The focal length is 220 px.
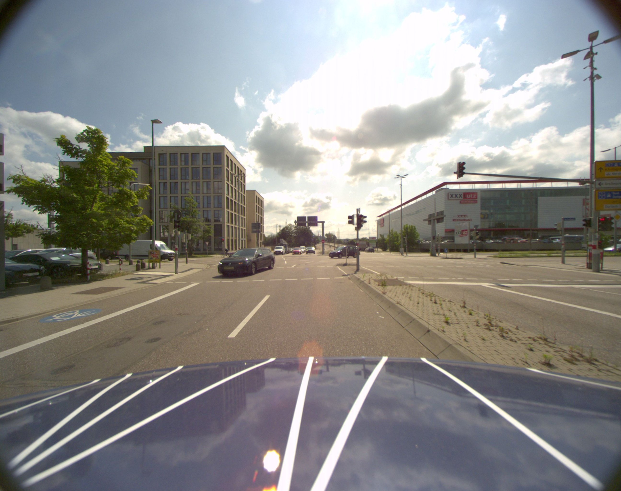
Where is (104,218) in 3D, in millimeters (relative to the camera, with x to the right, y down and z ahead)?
(-9166, -1283, 9633)

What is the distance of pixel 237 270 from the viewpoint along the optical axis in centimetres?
1096

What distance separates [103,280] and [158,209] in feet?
172

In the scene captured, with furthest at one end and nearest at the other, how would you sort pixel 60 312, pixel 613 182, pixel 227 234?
pixel 227 234
pixel 613 182
pixel 60 312

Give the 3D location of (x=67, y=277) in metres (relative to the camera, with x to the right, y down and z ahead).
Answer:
(-12.45, 1.48, 11.14)

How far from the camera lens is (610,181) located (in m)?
12.3

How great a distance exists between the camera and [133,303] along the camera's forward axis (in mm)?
6716

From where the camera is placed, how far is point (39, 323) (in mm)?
5178

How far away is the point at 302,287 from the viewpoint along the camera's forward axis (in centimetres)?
847

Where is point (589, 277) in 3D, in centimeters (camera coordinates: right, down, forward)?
(1409, 151, 1105)

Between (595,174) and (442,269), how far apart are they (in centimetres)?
947

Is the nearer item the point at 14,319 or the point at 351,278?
the point at 14,319

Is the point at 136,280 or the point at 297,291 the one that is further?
the point at 136,280

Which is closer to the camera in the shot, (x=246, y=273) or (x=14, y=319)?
(x=14, y=319)

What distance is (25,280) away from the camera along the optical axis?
30.9 feet

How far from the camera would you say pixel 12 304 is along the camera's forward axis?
21.2 feet

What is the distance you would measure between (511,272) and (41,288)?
78.2 feet

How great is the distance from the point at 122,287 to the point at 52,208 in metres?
4.91

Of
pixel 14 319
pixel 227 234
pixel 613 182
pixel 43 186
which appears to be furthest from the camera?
pixel 227 234

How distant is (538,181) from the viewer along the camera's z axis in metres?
12.6

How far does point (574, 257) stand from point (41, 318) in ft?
126

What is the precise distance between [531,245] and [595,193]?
39136 millimetres

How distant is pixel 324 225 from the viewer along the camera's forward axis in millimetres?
38130
